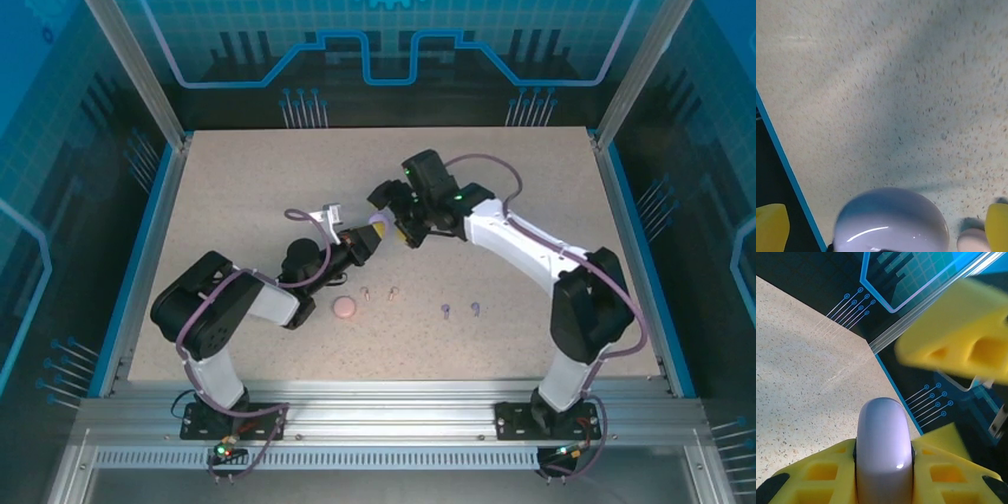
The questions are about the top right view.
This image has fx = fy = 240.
Seen from the gripper's frame, the fingertips reach the pink case at (975, 248) by moving 9.4 centimetres to the right, 15.3 centimetres down and 10.1 centimetres forward.
